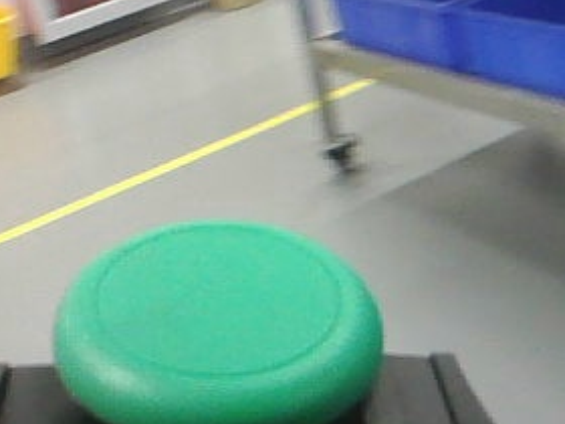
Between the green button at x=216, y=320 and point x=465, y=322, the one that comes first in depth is the green button at x=216, y=320.
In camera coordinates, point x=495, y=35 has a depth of 2.02 metres.
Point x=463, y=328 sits 2.02 metres from the camera.
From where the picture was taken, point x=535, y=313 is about 2.01 metres away.
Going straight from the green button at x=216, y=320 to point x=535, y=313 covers 1.99 metres.
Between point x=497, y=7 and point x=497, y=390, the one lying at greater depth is point x=497, y=7.
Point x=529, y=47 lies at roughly 1.94 metres from the camera.
